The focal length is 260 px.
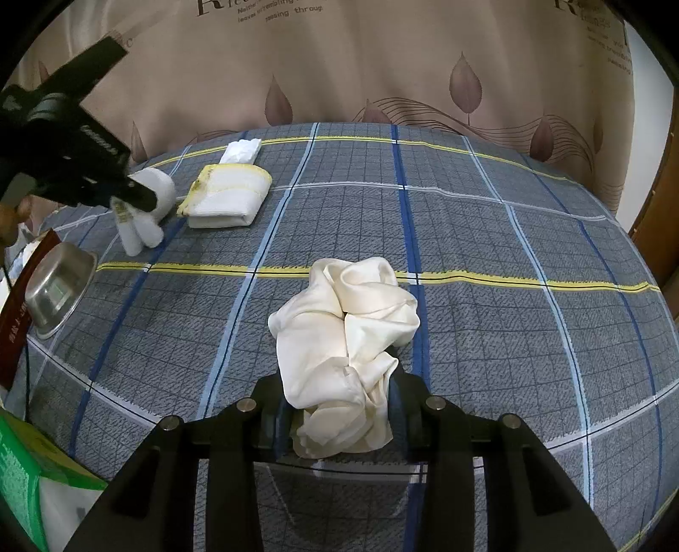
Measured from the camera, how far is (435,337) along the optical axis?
0.424 feet

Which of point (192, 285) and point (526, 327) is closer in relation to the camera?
point (526, 327)

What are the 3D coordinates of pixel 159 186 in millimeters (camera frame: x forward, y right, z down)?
(192, -169, -96)

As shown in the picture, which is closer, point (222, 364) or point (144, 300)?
point (222, 364)

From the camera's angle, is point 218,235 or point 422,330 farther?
point 218,235

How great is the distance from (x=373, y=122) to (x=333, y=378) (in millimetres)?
357

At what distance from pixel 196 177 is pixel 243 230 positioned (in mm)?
160

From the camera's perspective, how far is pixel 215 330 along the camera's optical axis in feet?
0.458

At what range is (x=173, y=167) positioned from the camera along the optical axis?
0.304 metres

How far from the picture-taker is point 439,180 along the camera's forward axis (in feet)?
0.765

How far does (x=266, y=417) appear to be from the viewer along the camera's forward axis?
7.2 centimetres

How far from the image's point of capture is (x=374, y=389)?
3.56 inches

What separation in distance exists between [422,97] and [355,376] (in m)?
0.368

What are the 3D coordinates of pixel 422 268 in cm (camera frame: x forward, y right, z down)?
(16.1, 5.4, -1.3)

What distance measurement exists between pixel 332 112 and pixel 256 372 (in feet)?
1.111

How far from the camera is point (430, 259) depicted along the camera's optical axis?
0.165 meters

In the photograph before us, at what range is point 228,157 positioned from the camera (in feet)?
0.866
